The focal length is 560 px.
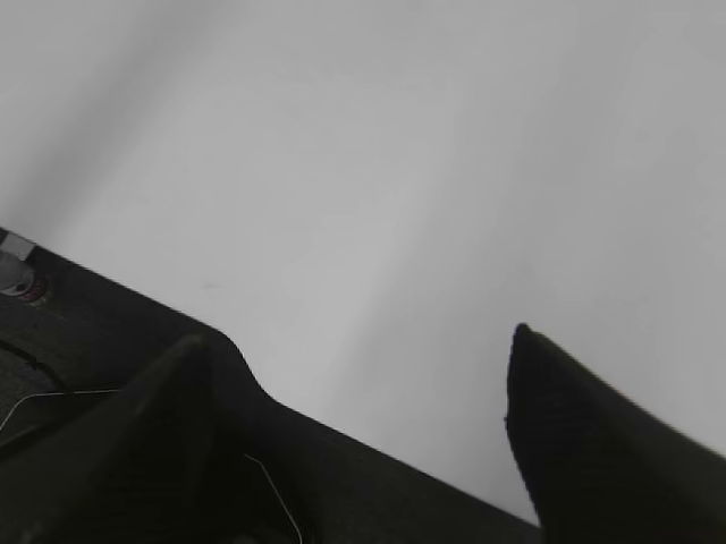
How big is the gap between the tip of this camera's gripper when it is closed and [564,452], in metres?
0.045

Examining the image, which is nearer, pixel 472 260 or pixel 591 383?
pixel 591 383

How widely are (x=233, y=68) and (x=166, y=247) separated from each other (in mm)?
153

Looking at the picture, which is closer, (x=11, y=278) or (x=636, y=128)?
(x=636, y=128)

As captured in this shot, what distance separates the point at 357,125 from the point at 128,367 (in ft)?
2.896

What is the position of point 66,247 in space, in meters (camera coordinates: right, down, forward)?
(-0.207, -0.003, 0.388)

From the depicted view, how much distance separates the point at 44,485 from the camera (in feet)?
0.225

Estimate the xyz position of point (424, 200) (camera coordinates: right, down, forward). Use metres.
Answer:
(0.043, -0.038, 0.407)

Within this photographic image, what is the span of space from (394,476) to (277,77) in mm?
846

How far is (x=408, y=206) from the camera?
0.405m

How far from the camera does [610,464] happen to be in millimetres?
77

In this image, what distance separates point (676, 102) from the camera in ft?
1.439

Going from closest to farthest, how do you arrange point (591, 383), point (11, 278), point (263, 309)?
1. point (591, 383)
2. point (263, 309)
3. point (11, 278)

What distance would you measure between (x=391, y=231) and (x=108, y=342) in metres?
0.915

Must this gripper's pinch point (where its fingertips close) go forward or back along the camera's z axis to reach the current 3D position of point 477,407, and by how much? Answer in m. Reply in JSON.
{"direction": "forward", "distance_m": 0.241}

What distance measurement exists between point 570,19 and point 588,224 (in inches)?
7.12

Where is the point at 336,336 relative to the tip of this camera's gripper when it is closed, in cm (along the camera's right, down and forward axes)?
(-1.9, 3.2, 25.3)

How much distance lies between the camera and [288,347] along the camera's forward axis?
1.216 feet

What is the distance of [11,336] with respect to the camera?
3.681 feet

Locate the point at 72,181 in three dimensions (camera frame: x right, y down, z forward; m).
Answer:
(-0.211, -0.050, 0.404)

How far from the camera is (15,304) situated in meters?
1.139

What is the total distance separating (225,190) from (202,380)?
309 millimetres

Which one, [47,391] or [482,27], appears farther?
[47,391]

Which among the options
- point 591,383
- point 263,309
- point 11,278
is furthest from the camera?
point 11,278

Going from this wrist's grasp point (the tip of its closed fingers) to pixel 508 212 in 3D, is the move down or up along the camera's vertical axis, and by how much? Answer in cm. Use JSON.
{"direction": "up", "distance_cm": 5.4}

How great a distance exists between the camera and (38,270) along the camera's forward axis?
1162 mm

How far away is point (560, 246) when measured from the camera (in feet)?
1.307
